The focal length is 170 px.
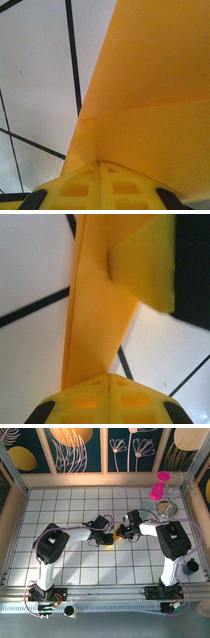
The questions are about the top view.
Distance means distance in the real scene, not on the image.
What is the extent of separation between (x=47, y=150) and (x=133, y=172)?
0.074 meters

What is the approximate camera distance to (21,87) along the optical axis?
124 mm

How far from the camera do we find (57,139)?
0.113 meters

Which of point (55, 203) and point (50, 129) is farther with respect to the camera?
point (50, 129)

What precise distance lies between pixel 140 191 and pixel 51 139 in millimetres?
73

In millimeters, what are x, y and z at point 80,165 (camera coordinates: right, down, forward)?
(-14, 34, 97)

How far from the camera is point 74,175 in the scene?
0.241 feet

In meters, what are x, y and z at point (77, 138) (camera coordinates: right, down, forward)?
(-0.015, 0.018, 0.092)

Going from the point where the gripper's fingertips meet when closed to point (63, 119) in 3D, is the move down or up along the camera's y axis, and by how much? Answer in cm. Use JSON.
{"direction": "up", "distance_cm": 2.7}

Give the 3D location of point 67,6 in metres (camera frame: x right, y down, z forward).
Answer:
(-0.018, -0.046, 0.080)

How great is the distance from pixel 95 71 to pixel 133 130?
0.099ft

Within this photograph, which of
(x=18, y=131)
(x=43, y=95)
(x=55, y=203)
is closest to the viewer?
(x=55, y=203)

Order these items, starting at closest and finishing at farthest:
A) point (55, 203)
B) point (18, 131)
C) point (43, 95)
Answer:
1. point (55, 203)
2. point (43, 95)
3. point (18, 131)

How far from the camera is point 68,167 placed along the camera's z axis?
10.3 centimetres

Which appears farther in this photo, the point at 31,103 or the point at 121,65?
the point at 31,103

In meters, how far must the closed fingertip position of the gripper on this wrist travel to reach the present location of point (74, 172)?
0.021

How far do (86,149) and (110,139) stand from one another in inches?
0.72

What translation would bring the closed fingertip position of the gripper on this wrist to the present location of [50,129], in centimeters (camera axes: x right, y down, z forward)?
(-3.4, -1.9, 2.2)

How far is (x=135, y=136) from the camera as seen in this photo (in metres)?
0.073

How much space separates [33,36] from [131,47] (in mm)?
67

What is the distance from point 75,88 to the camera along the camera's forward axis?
9.0 cm

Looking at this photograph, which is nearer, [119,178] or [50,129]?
[119,178]

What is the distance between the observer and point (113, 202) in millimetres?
55

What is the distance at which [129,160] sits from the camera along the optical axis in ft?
0.253

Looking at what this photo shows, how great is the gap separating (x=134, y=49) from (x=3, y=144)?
0.177 meters

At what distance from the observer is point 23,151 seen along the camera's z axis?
0.491 feet

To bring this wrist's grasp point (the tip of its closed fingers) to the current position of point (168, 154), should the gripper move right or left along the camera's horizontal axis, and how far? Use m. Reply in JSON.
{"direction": "right", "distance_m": 0.027}
